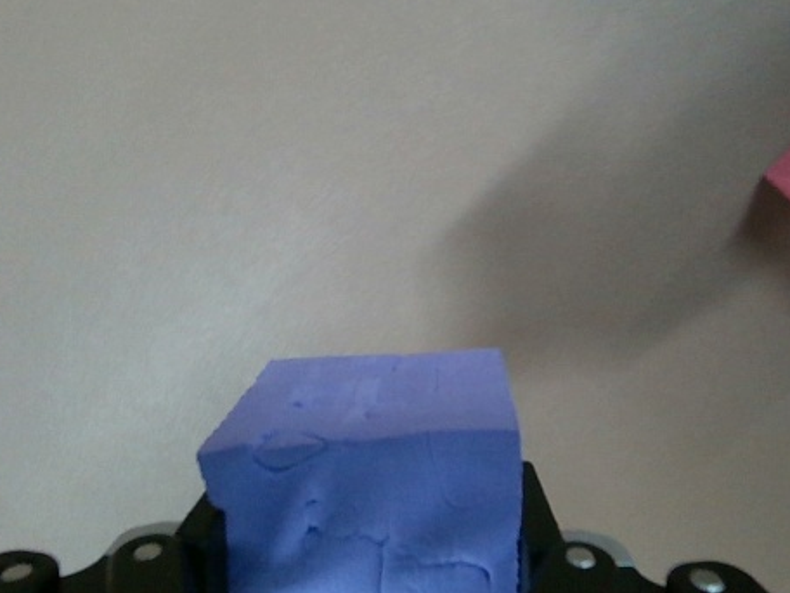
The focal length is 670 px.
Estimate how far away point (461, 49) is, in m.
0.246
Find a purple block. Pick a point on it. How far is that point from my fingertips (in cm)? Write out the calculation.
Where the fingertips would meet: at (380, 511), depth ≈ 16.4 cm
Purple block: at (361, 475), depth ≈ 12.2 cm
Ahead = object depth - fingertip depth = 12.2 - 16.4 = -4.2 cm
Right of the fingertips ≈ -0.1 cm
Down from the fingertips ≈ -2.2 cm
Straight-line distance = √(ahead² + right² + down²) = √((-4.2)² + (-0.1)² + (-2.2)²) = 4.7 cm
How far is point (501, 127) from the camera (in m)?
0.249
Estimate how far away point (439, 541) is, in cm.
12.3
